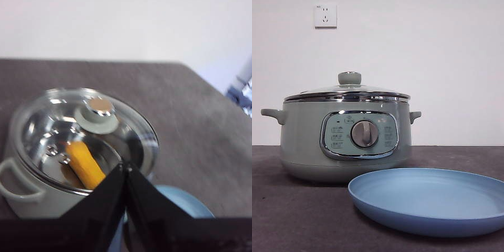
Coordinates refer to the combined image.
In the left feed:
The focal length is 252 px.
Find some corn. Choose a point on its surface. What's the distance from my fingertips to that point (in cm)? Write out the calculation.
Where the fingertips would meet: at (125, 169), depth ≈ 13.3 cm
Corn: at (84, 164), depth ≈ 43.2 cm
Ahead = object depth - fingertip depth = 43.2 - 13.3 = 29.9 cm
Right of the fingertips ≈ -6.9 cm
Down from the fingertips ≈ 5.1 cm
Total distance = sqrt(ahead^2 + right^2 + down^2) = sqrt(29.9^2 + (-6.9)^2 + 5.1^2) = 31.1 cm
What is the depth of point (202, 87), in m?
1.07
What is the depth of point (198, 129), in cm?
79.6
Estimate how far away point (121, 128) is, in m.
0.50
